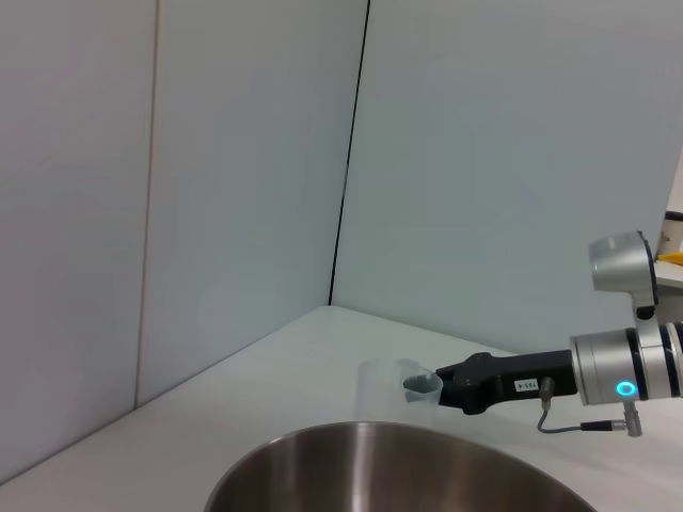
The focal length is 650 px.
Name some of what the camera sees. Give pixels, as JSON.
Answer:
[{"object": "cup", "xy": [383, 389]}]

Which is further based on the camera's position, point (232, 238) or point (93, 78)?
point (232, 238)

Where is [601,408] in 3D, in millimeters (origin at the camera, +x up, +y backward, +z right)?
(-163, -713, 290)

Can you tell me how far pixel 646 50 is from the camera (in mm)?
722

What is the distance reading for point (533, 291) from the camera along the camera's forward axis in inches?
32.51

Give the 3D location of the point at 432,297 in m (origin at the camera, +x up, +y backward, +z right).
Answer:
(-0.052, -0.883, 0.134)

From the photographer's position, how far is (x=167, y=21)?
0.517 metres

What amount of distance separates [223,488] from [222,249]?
34.9cm

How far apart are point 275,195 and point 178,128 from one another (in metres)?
0.194

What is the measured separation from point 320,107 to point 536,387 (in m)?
0.422

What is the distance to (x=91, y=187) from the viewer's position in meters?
0.482

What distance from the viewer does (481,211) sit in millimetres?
832

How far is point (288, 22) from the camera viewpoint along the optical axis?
0.678 meters

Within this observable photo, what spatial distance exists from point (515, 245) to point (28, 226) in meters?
0.579

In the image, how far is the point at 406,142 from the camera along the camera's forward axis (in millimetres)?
856

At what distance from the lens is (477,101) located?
2.650 ft

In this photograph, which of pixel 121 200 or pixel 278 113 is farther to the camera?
pixel 278 113

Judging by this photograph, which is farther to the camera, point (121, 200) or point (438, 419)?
point (438, 419)
